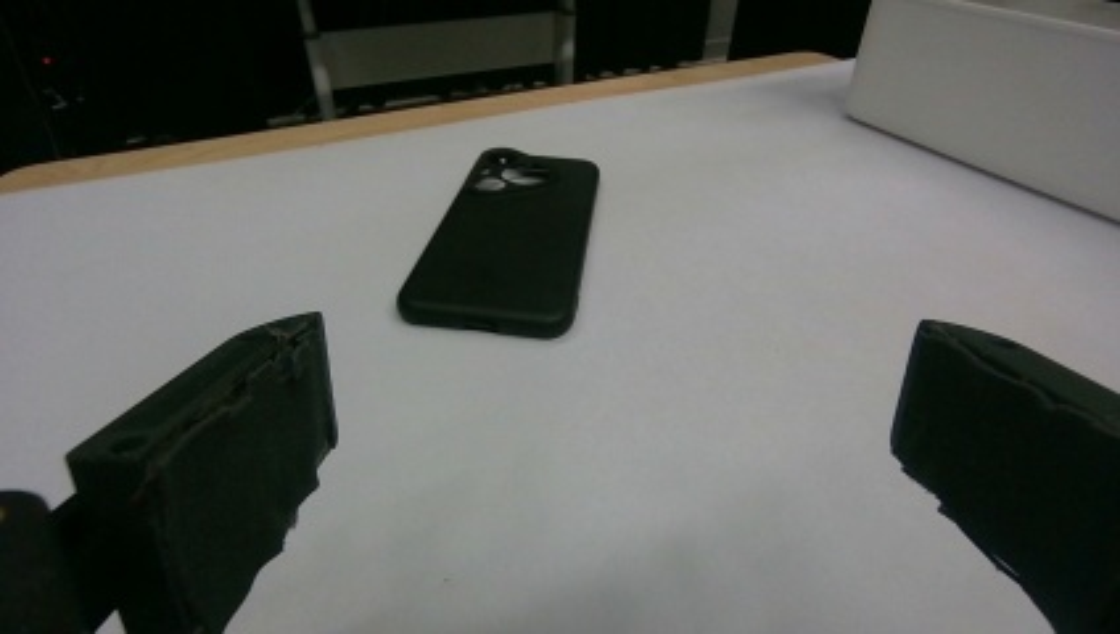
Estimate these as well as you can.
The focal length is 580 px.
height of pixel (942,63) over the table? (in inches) approximately 2.3 inches
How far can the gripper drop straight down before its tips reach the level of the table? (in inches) approximately 3.3 inches
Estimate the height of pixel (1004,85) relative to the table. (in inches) approximately 2.2 inches
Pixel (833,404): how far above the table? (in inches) approximately 0.0 inches
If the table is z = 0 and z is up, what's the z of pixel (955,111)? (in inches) approximately 1.3 inches
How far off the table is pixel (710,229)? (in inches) approximately 0.0 inches
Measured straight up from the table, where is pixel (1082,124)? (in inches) approximately 1.9 inches
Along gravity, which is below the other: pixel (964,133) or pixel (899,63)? pixel (964,133)
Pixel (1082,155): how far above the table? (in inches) approximately 1.3 inches
